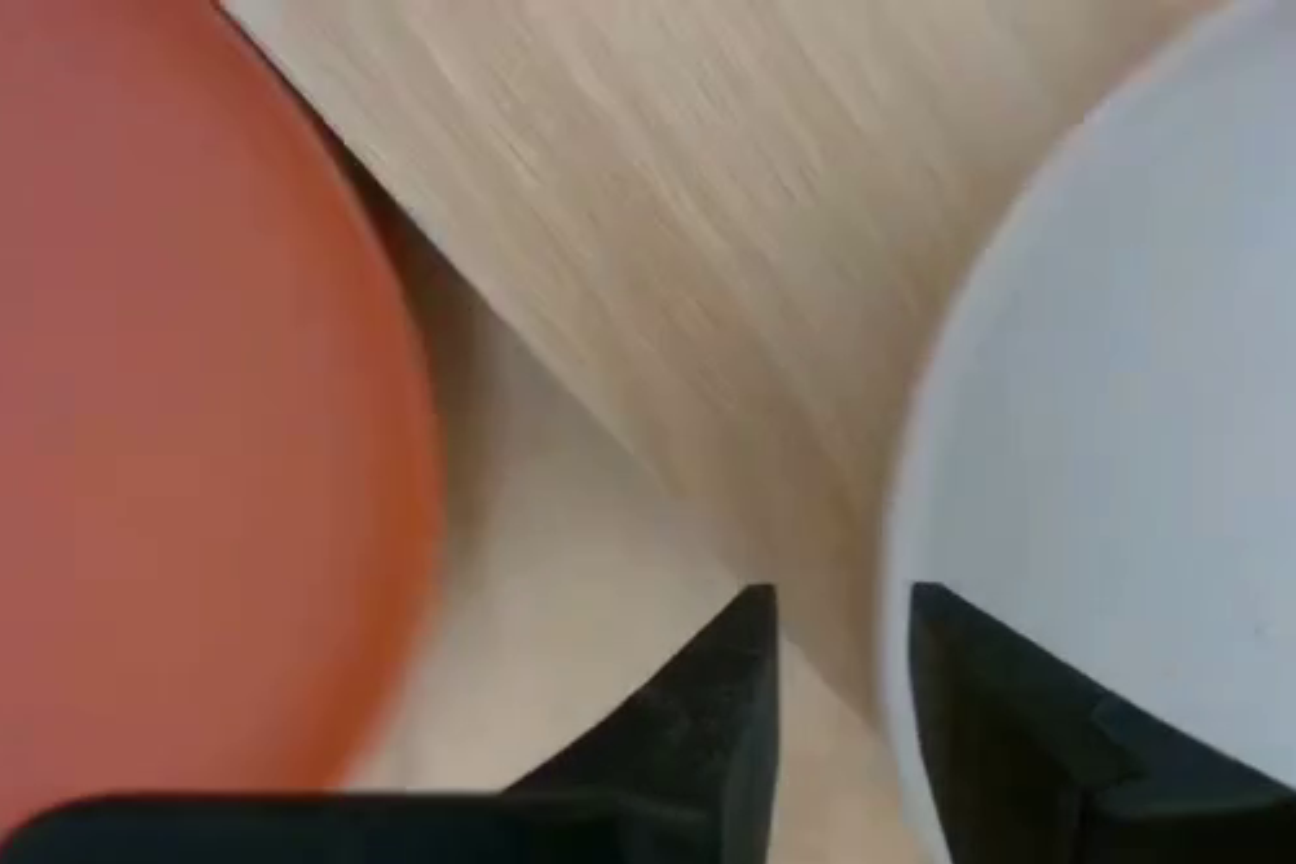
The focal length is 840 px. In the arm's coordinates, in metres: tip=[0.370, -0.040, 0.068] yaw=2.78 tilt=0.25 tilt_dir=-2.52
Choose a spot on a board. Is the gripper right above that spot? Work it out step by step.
Board: pixel (650, 234)
Spot straight below the gripper: (809, 554)
Gap right in the image ≈ -0.026 m
Gap up in the image ≈ 0.051 m
Image right, in the arm's axes = (cos(yaw), sin(yaw)) = (cos(2.78), sin(2.78)) = (-0.935, 0.354)
Image up, in the arm's axes = (-sin(yaw), cos(yaw)) = (-0.354, -0.935)
Move = gap right × image right + gap up × image up = -0.026 × (-0.935, 0.354) + 0.051 × (-0.354, -0.935) = (0.006, -0.057) m
New position = tip + move = (0.370, -0.040) + (0.006, -0.057) = (0.376, -0.097) m
Distance to move = √(0.006² + (-0.057)²) = 0.057 m
Lined up (within 0.02 m)? 0.057 ≥ 0.02, so no
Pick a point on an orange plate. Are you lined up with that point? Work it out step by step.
Orange plate: pixel (161, 389)
Spot straight below the gripper: (809, 554)
Gap right in the image ≈ -0.116 m
Gap up in the image ≈ 0.027 m
Image right, in the arm's axes = (cos(yaw), sin(yaw)) = (cos(2.78), sin(2.78)) = (-0.935, 0.354)
Image up, in the arm's axes = (-sin(yaw), cos(yaw)) = (-0.354, -0.935)
Move = gap right × image right + gap up × image up = -0.116 × (-0.935, 0.354) + 0.027 × (-0.354, -0.935) = (0.099, -0.066) m
New position = tip + move = (0.370, -0.040) + (0.099, -0.066) = (0.469, -0.106) m
Distance to move = √(0.099² + (-0.066)²) = 0.119 m
Lined up (within 0.02 m)? 0.119 ≥ 0.02, so no
